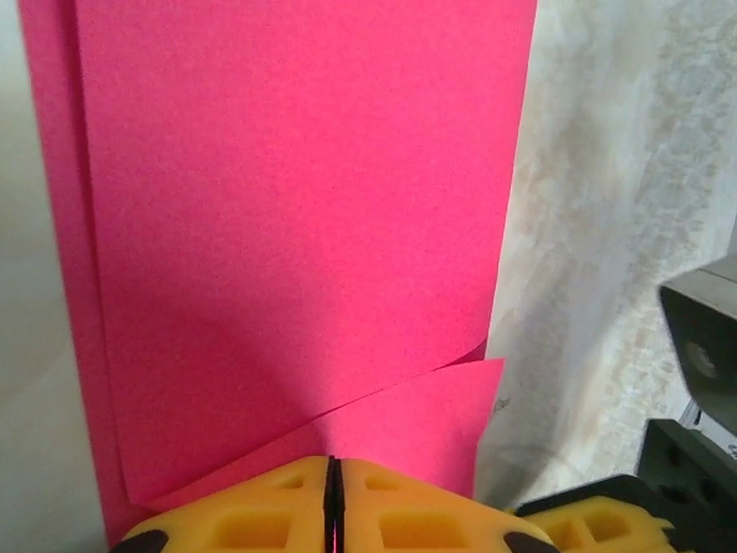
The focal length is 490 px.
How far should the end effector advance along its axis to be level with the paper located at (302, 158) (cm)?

0.8 cm

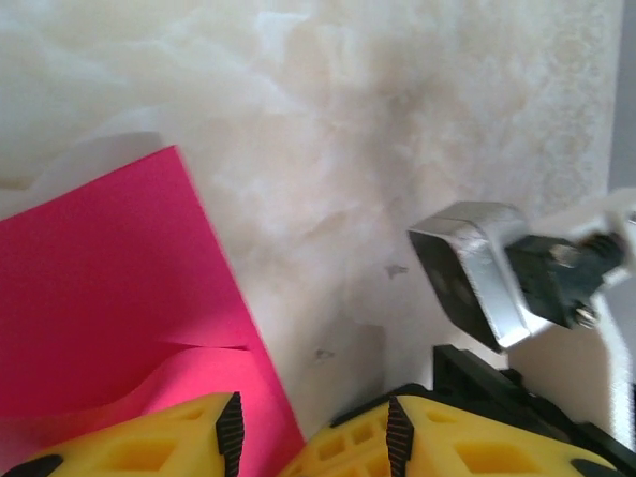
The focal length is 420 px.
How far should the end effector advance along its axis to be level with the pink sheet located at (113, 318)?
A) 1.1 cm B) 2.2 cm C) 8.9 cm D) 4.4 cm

A) 1.1 cm

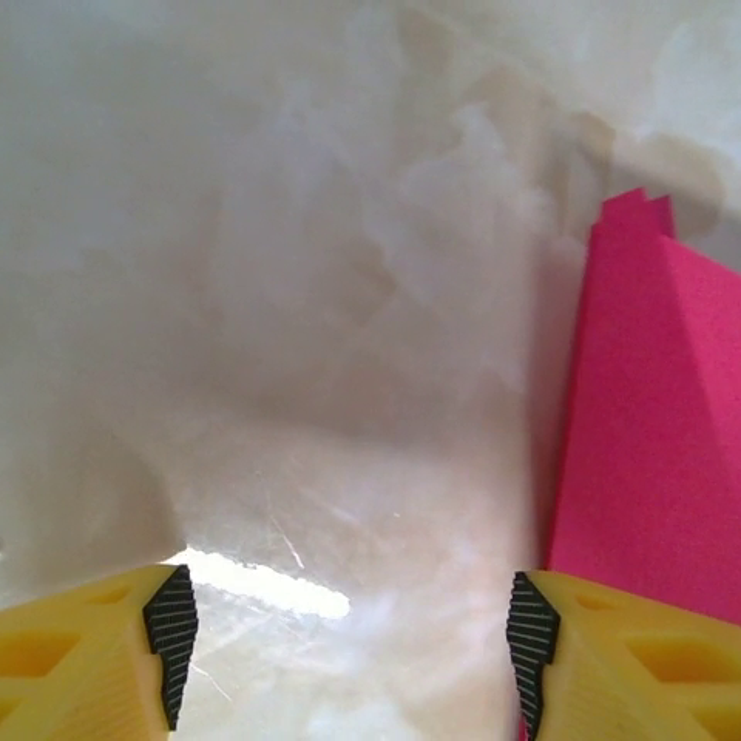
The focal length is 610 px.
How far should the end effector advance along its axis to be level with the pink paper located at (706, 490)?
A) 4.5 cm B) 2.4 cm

B) 2.4 cm

